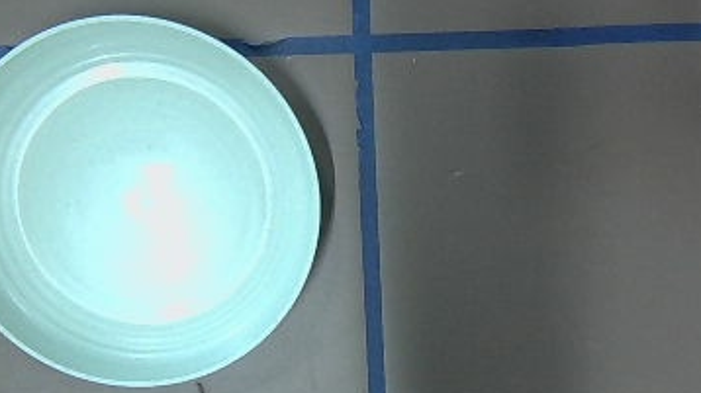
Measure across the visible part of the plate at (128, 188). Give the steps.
True span ≈ 19.6 cm
Edges: (129, 16), (129, 386)
Span in pixels = 386 - 16 = 370 px
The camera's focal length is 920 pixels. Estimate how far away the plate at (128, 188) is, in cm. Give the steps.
Distance from the camera = focal length × true span / span in pixels = 920 × 19.6 / 370 = 48.7 cm
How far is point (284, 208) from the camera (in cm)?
50.0
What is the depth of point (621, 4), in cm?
50.6
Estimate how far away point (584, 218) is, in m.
0.526
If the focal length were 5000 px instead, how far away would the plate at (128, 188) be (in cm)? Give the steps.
Distance from the camera = focal length × true span / span in pixels = 5000 × 19.6 / 370 = 264.9 cm
